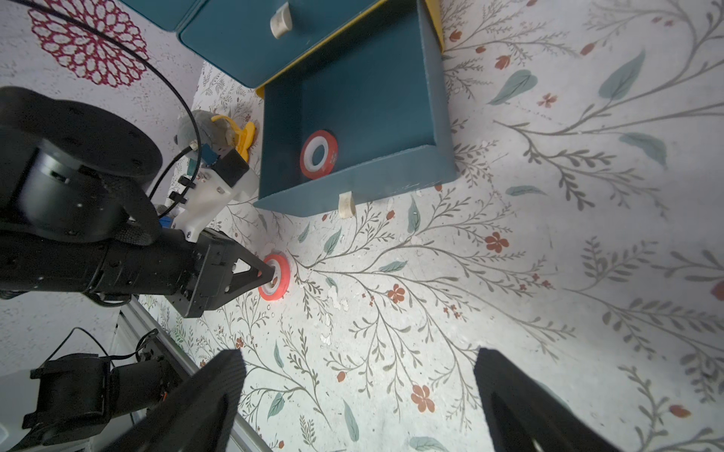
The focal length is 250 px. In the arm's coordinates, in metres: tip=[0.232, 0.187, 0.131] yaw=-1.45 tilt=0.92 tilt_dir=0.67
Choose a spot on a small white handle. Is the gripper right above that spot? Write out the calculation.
Small white handle: at (280, 22)
Where the gripper would land: (452, 332)
Gap right in the picture: about -0.068 m
Gap up in the picture: about 0.202 m
Picture right, in the arm's axes = (cos(yaw), sin(yaw)) = (cos(-1.45), sin(-1.45)) = (0.121, -0.993)
Picture up, in the arm's axes = (-sin(yaw), cos(yaw)) = (0.993, 0.121)
Move = gap right * picture right + gap up * picture up = -0.068 * (0.121, -0.993) + 0.202 * (0.993, 0.121) = (0.192, 0.092) m
Target = tip + move = (0.232, 0.187) + (0.192, 0.092) = (0.424, 0.279) m
Distance to move = sqrt(0.192^2 + 0.092^2) = 0.213 m
Lined up (within 0.02 m)? 0.213 >= 0.02, so no
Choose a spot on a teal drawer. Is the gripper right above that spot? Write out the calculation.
Teal drawer: at (227, 32)
Where the gripper would land: (452, 332)
Gap right in the picture: about -0.122 m
Gap up in the picture: about 0.218 m
Picture right, in the arm's axes = (cos(yaw), sin(yaw)) = (cos(-1.45), sin(-1.45)) = (0.121, -0.993)
Picture up, in the arm's axes = (-sin(yaw), cos(yaw)) = (0.993, 0.121)
Move = gap right * picture right + gap up * picture up = -0.122 * (0.121, -0.993) + 0.218 * (0.993, 0.121) = (0.202, 0.148) m
Target = tip + move = (0.232, 0.187) + (0.202, 0.148) = (0.434, 0.335) m
Distance to move = sqrt(0.202^2 + 0.148^2) = 0.250 m
Lined up (within 0.02 m)? 0.250 >= 0.02, so no
